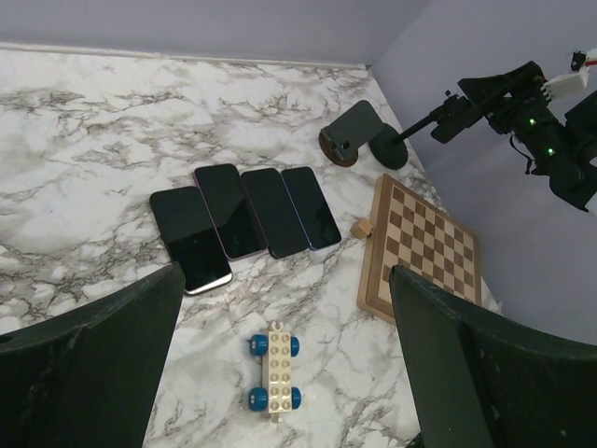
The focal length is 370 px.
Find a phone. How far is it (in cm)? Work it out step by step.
Pixel: (179, 209)
Edge pixels: (171, 190), (210, 288)
Apparent size = sqrt((210 - 171)^2 + (288 - 190)^2) = 105 px
True size: about 14.3 cm
Distance = focal length * true size / apparent size = 370 * 14.3 / 105 = 50.4 cm
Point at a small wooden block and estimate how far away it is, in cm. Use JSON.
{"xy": [361, 229], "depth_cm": 63.9}
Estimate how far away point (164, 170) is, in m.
0.511
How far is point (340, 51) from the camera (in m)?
0.821
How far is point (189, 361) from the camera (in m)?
0.431
